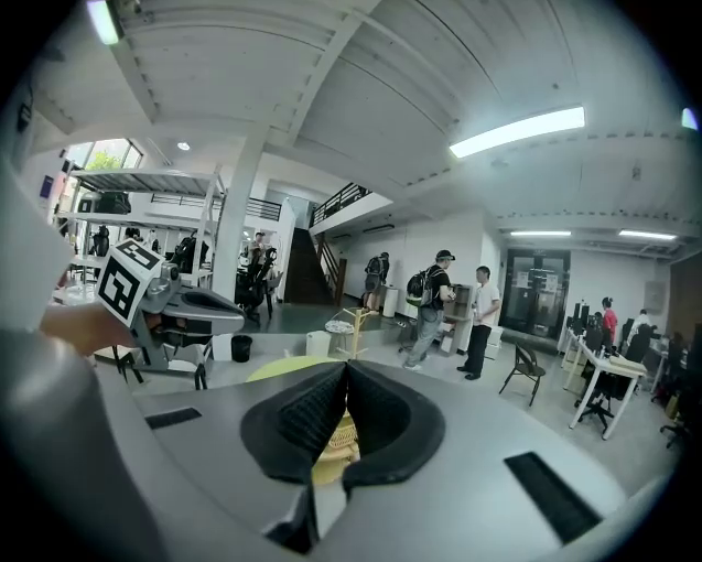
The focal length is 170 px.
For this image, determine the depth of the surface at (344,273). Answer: 4.420 meters
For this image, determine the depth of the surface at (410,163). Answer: 1.997 meters
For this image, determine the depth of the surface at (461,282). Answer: 2.886 meters
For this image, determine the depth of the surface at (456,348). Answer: 2.749 meters
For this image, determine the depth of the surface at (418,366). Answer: 2.152 meters
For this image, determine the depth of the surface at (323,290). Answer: 4.727 meters
